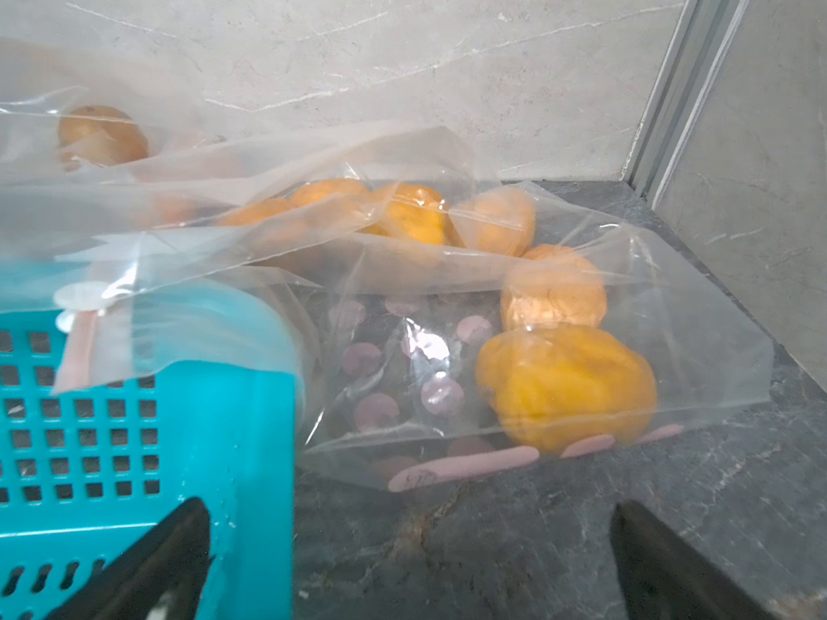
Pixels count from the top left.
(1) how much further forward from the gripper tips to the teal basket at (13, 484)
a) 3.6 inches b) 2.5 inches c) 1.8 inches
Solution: c)
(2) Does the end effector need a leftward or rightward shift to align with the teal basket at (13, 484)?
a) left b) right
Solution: a)
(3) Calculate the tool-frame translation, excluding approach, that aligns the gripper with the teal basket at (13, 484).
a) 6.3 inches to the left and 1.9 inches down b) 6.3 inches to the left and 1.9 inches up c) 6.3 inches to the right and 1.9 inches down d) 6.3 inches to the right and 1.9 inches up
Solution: a)
